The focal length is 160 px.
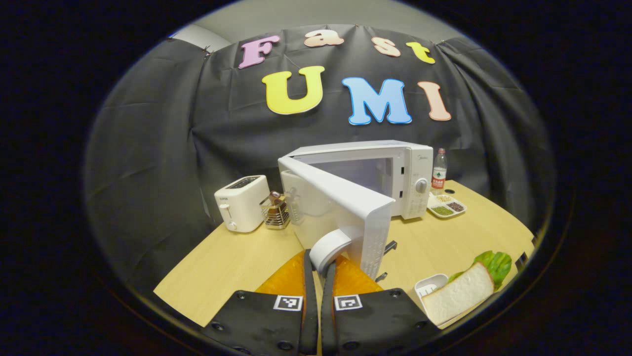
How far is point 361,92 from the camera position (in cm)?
68.6

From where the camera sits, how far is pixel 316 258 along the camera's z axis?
4.66 inches

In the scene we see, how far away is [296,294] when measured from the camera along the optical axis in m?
0.07

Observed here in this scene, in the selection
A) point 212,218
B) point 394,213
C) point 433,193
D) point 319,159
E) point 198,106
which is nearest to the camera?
point 319,159

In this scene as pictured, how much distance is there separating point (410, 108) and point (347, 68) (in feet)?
1.41

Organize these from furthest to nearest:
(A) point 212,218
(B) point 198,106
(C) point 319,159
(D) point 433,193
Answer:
(A) point 212,218 → (B) point 198,106 → (D) point 433,193 → (C) point 319,159

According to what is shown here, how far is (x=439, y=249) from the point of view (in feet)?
0.96

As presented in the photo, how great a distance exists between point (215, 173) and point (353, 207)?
93.4cm

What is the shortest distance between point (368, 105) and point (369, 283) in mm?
850

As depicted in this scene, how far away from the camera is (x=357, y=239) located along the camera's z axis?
0.11 metres

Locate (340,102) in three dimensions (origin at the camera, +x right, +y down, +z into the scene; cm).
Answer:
(12.3, -45.8, 70.9)

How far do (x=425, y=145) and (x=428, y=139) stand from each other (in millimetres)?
46

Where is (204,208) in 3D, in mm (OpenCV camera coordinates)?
(-692, 192, 781)

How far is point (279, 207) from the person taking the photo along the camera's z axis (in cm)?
52.0

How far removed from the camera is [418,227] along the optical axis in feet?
1.36

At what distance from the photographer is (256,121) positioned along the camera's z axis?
73.1 centimetres

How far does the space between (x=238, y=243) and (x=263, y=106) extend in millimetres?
733

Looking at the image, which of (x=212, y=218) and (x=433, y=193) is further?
(x=212, y=218)

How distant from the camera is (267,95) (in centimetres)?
70.0

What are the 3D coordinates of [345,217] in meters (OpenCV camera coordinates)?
(0.024, 0.034, 0.125)

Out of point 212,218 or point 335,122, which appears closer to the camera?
point 335,122

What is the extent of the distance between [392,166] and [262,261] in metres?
0.49

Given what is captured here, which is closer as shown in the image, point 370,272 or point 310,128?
point 370,272
